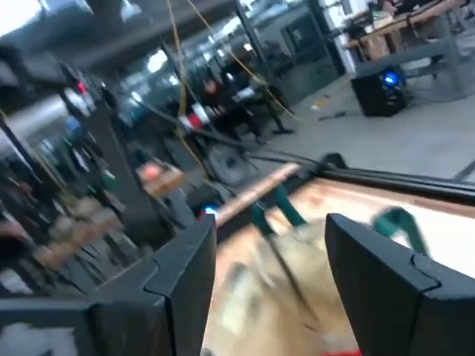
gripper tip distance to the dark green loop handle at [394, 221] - 17.0 cm
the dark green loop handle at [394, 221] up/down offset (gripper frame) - down by 6.2 cm
